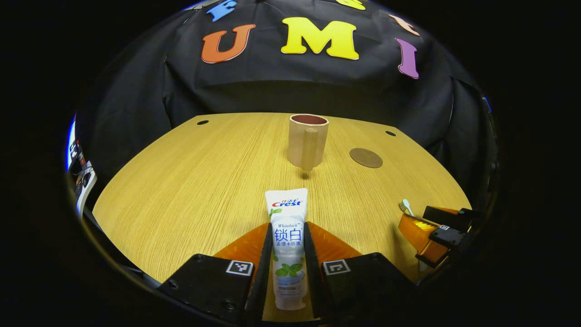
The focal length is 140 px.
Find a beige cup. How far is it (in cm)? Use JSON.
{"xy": [307, 125], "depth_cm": 23.0}
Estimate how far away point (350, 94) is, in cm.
51.8
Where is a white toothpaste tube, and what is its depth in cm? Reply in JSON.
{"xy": [285, 201], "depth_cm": 15.3}
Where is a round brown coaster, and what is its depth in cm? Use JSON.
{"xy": [366, 157], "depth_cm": 32.7}
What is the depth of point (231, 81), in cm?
50.6
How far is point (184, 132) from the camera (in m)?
0.429
